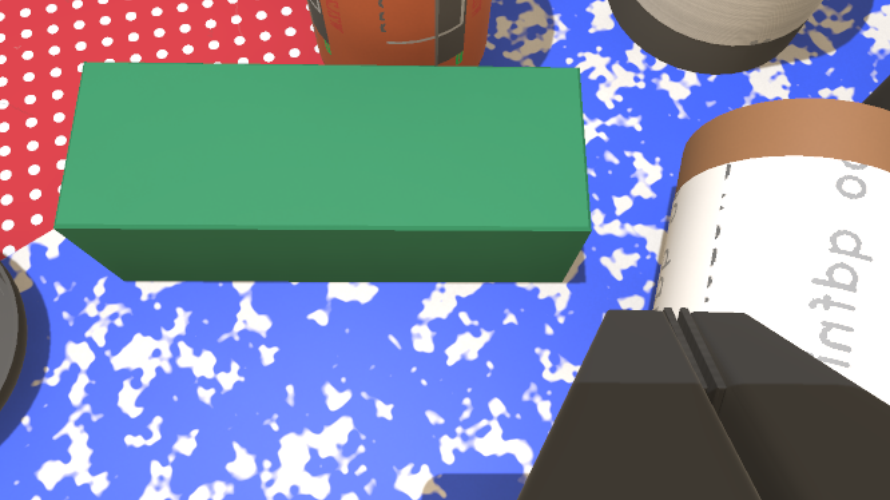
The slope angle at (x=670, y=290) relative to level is 79°.
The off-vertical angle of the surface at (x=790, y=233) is 66°.
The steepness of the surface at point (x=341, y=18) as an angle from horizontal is 90°.
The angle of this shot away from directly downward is 20°.
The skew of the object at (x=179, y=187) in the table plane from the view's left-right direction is 0°.
